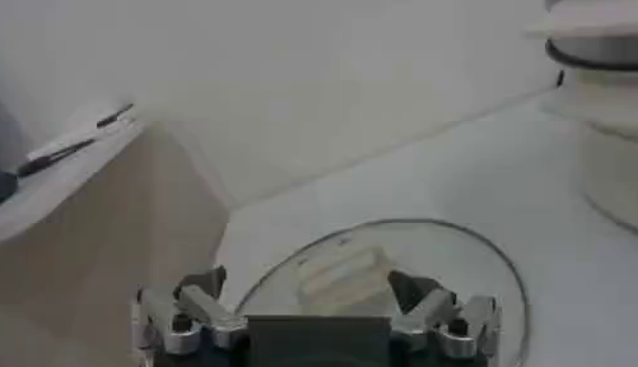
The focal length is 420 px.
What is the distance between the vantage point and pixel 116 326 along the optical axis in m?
0.810

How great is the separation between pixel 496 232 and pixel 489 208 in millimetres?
43

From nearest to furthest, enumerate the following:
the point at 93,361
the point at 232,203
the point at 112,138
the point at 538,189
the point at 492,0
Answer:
1. the point at 538,189
2. the point at 112,138
3. the point at 492,0
4. the point at 232,203
5. the point at 93,361

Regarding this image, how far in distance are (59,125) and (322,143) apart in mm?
427

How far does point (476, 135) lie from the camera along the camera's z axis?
2.014ft

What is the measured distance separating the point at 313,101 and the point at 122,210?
0.383 m

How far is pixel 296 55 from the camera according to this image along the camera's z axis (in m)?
0.622

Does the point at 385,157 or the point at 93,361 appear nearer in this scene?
the point at 385,157

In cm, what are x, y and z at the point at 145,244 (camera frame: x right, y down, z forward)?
(-31.3, 10.9, 73.9)

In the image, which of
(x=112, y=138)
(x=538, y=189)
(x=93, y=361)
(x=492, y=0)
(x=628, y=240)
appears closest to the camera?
(x=628, y=240)

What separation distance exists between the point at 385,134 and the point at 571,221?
1.071 ft

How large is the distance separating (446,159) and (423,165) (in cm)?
3.2

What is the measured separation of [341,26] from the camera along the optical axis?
0.608 metres

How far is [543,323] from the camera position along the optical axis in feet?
1.049

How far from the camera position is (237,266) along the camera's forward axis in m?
0.546

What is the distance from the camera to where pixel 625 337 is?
0.954ft

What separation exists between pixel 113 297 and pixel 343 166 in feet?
1.660

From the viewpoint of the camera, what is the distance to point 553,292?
1.112ft

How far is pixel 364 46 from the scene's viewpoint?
62.2 centimetres

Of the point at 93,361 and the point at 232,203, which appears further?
the point at 93,361

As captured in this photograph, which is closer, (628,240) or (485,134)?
(628,240)

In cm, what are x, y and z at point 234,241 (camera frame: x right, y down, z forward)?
(-12.5, 8.5, 61.4)

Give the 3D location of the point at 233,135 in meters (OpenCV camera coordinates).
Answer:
(-0.139, -0.077, 0.669)
